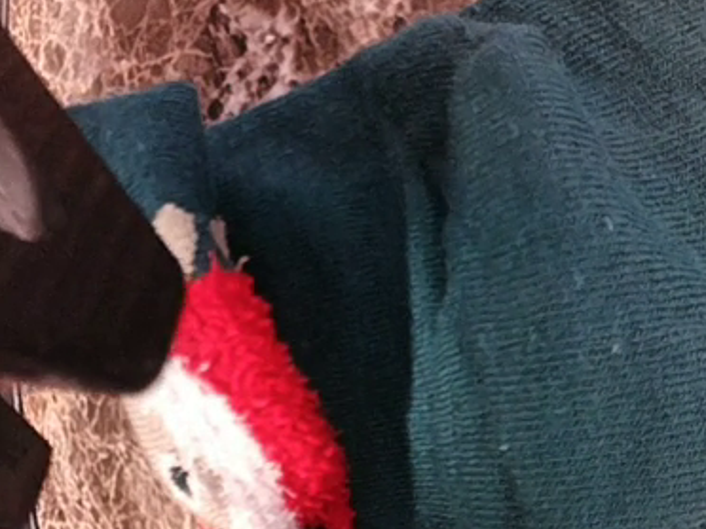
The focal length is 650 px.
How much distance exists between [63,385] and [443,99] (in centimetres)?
4.9

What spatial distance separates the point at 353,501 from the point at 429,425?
0.059 feet

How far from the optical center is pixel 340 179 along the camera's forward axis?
8.2cm

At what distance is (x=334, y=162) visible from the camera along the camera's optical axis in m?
0.083

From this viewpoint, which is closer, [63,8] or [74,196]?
[74,196]

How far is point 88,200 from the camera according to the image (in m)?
0.055

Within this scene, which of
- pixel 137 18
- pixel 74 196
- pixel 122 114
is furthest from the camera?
pixel 137 18

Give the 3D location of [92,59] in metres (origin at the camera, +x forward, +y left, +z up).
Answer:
(0.123, 0.053, 0.044)

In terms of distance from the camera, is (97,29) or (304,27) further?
(97,29)

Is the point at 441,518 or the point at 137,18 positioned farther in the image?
the point at 137,18

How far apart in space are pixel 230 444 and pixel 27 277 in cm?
3.4

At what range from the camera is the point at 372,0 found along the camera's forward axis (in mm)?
87

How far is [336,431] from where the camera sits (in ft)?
0.267

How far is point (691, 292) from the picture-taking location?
53mm

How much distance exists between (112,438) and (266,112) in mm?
76

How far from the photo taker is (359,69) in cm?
7.8

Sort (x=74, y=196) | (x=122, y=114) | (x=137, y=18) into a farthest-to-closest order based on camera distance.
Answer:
(x=137, y=18), (x=122, y=114), (x=74, y=196)

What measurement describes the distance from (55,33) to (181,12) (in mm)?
44

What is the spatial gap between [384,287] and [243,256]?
0.76 inches

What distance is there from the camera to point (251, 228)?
0.085m

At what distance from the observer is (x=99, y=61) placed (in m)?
0.122

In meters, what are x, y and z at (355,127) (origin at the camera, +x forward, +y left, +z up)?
(0.081, -0.001, 0.017)

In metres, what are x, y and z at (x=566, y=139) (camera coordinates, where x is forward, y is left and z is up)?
(0.056, -0.019, 0.011)
